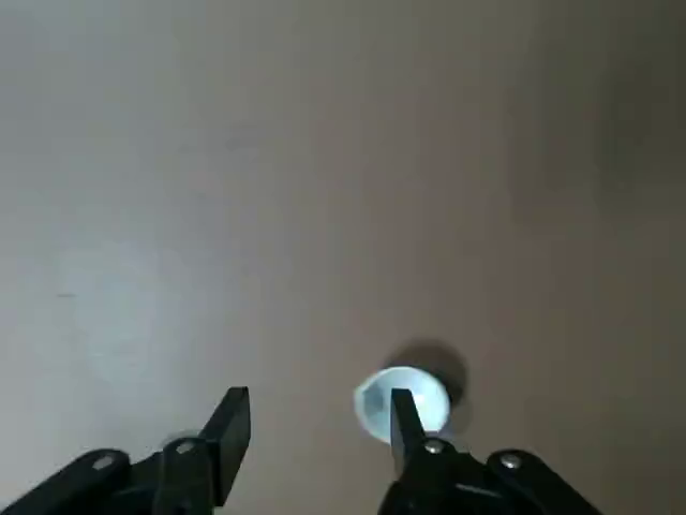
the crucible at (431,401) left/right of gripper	right
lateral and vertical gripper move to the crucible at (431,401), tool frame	right by 7 cm, down by 7 cm
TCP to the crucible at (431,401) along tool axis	15 cm
